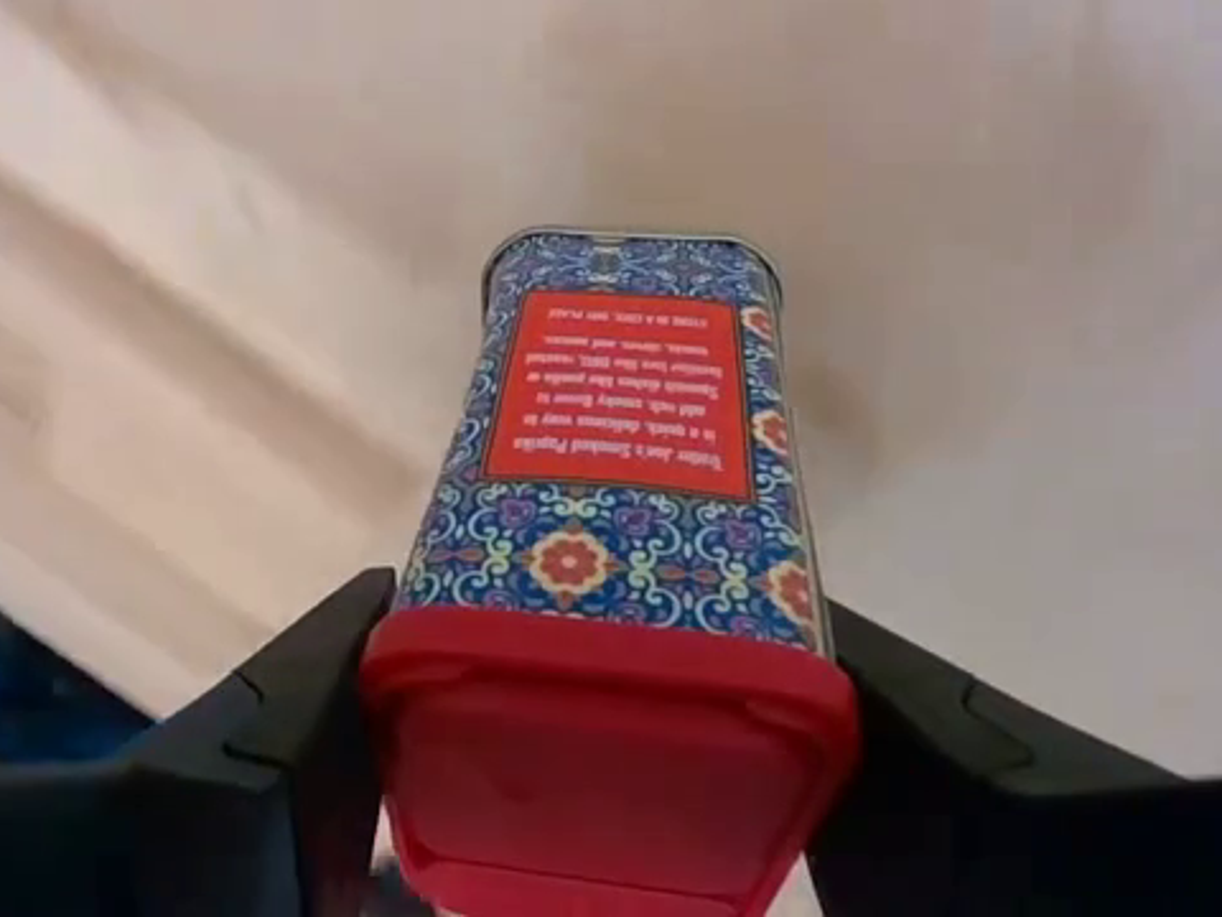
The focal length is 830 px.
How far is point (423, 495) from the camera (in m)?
0.206
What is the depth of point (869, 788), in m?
0.072
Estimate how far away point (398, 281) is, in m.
0.175
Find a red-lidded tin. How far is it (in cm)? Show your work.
Location: (617, 510)
Edge pixels: (406, 573), (815, 573)
Span in pixels = 815 − 406 = 409 px
Actual span ≈ 3.8 cm
Depth = focal length × actual span ÷ span in pixels = 830 × 3.8 ÷ 409 = 7.7 cm
